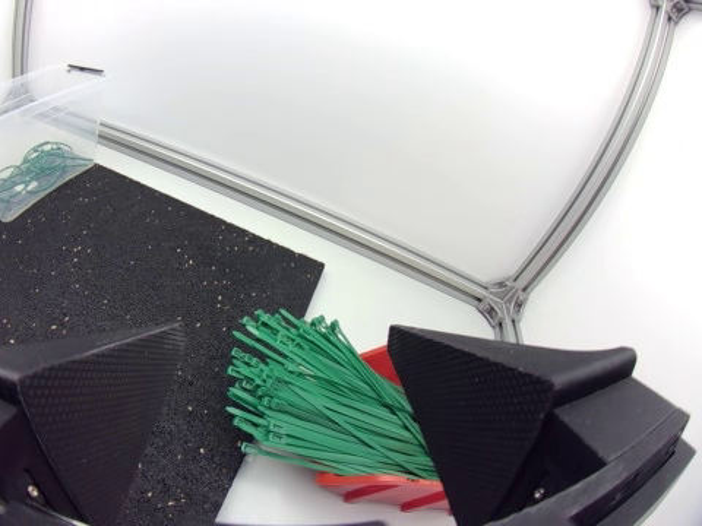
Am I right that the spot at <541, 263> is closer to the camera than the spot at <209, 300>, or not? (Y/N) N.
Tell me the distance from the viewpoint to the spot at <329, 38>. 43 cm.
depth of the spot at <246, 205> 57 cm.
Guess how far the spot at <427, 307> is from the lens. 57 cm.
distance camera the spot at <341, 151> 54 cm.
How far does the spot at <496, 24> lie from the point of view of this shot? 37 cm.
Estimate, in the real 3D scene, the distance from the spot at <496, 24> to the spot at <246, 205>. 53 cm.
